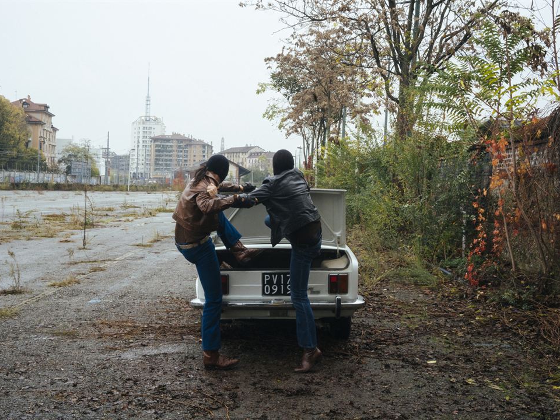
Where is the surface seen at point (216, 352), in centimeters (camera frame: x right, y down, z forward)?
(-57, 128, 494)

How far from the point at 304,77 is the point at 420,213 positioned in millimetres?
23483

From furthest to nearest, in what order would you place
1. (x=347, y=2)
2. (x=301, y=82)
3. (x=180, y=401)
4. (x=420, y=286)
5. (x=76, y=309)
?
(x=301, y=82) → (x=347, y=2) → (x=420, y=286) → (x=76, y=309) → (x=180, y=401)

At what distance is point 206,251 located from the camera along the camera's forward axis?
490cm

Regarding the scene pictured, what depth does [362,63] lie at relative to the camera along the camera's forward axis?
18962mm

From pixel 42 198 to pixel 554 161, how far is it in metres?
38.7

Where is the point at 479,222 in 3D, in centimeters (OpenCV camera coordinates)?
(350, 22, 968)

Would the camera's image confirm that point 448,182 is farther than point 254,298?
Yes

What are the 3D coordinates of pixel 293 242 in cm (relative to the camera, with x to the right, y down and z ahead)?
(12, 29, 499)

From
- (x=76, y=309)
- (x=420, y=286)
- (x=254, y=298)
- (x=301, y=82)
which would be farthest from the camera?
(x=301, y=82)

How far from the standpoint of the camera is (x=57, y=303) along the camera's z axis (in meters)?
7.69

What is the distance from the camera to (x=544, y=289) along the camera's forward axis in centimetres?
736

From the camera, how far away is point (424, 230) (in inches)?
427

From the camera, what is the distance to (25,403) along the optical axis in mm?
4054

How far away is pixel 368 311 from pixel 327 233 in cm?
188

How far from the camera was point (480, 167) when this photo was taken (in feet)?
33.4

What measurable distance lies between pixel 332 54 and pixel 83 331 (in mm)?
18938

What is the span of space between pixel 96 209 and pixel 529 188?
25702 mm

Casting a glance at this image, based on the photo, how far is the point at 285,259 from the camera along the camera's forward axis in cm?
611

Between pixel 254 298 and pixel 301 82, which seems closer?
pixel 254 298

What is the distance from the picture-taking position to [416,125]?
11.8 metres

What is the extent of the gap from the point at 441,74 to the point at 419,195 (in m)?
3.12

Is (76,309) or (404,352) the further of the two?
(76,309)
